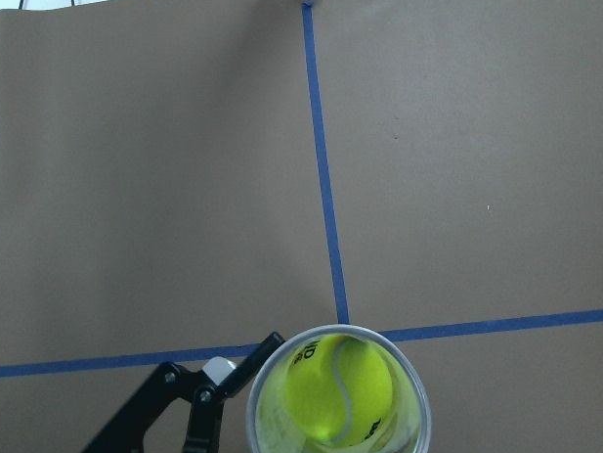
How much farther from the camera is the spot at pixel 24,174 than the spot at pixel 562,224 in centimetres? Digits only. 6.3
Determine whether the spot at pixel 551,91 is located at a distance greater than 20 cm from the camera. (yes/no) yes
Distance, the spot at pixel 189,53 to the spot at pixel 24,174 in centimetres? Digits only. 21.6
